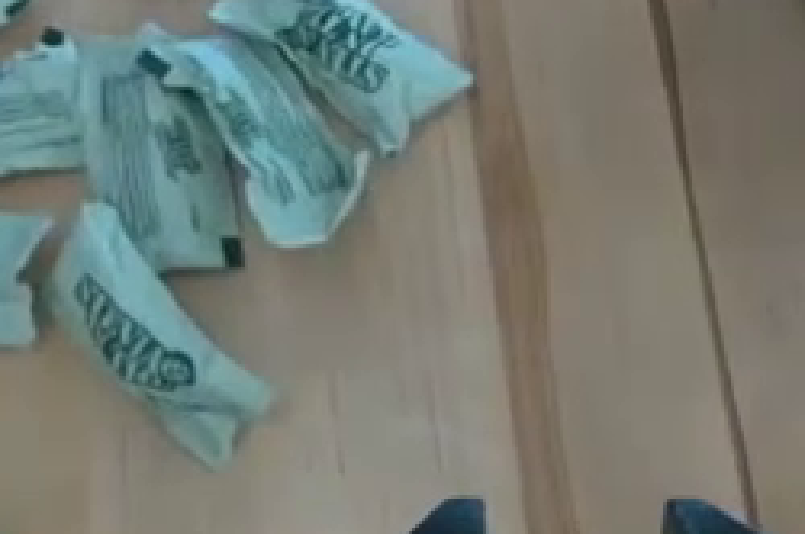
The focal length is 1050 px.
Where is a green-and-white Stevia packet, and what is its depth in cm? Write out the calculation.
Position in the image: (297, 8)
Edge pixels: (310, 83), (372, 5)
Apparent size = √((372 − 310)² + (83 − 5)²) = 100 px
True size ≈ 2.2 cm
Distance from the camera = focal length × true size ÷ apparent size = 1050 × 2.2 ÷ 100 = 23.1 cm
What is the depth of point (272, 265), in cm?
22.0
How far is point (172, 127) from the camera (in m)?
0.217
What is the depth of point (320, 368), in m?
0.215
